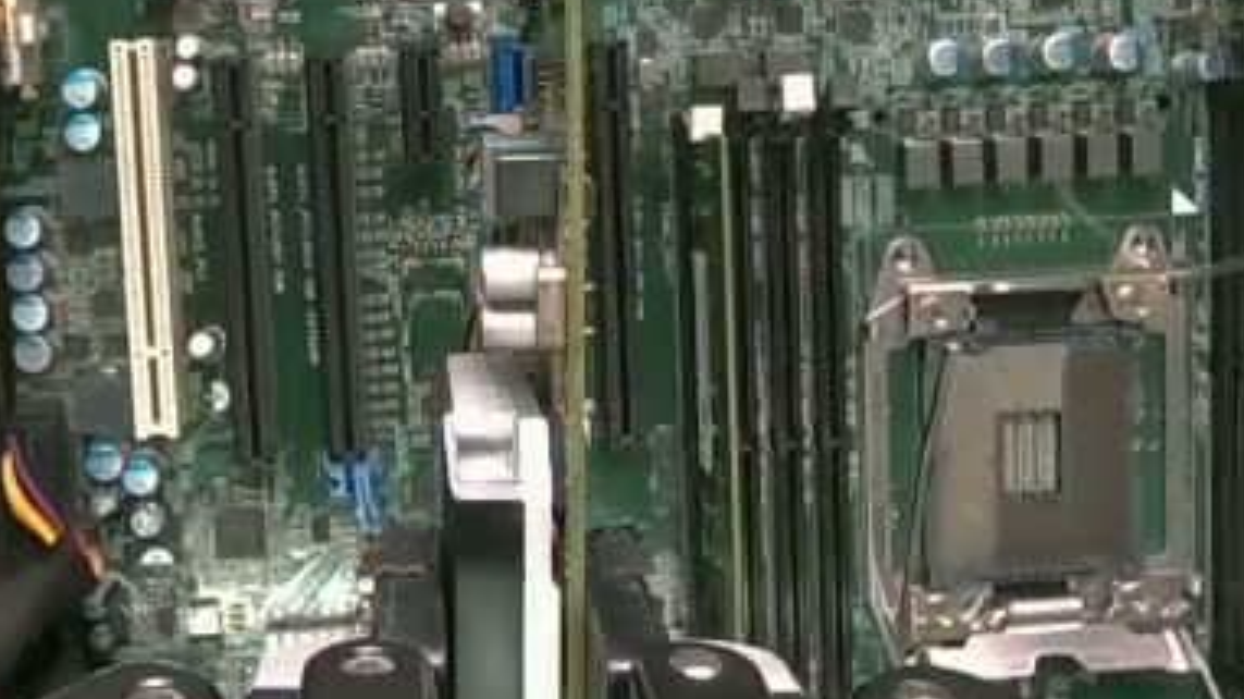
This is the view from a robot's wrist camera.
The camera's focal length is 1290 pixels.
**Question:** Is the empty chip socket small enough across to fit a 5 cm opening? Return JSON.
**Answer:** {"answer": false}

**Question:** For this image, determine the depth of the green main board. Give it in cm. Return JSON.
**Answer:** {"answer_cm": 28.6}

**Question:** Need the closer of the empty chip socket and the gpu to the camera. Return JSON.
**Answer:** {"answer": "gpu"}

